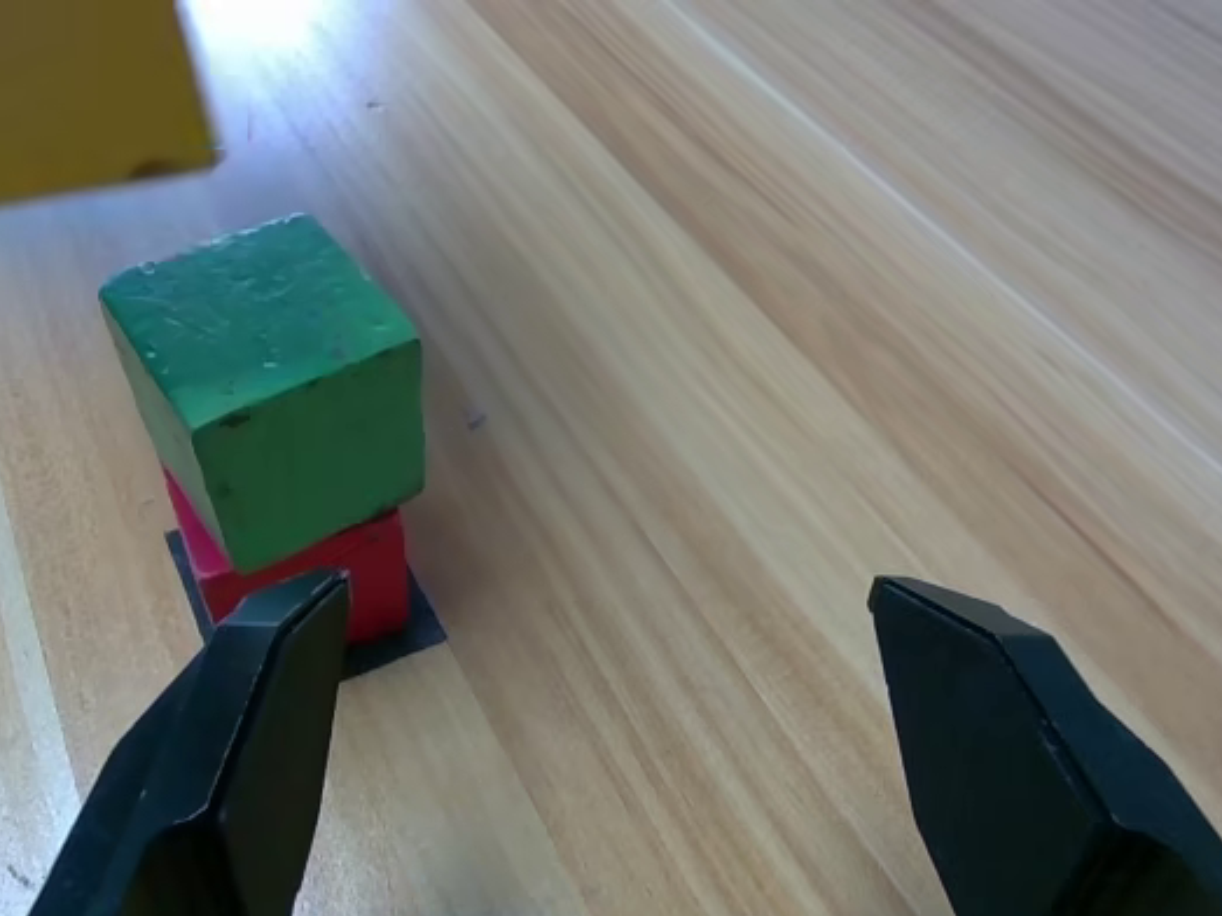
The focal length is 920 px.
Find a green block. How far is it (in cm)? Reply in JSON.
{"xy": [274, 368], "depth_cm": 14.4}
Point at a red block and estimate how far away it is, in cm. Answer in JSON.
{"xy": [368, 550], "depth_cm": 18.2}
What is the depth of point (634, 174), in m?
0.33
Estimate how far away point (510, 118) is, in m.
0.34
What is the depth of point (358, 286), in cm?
15.7
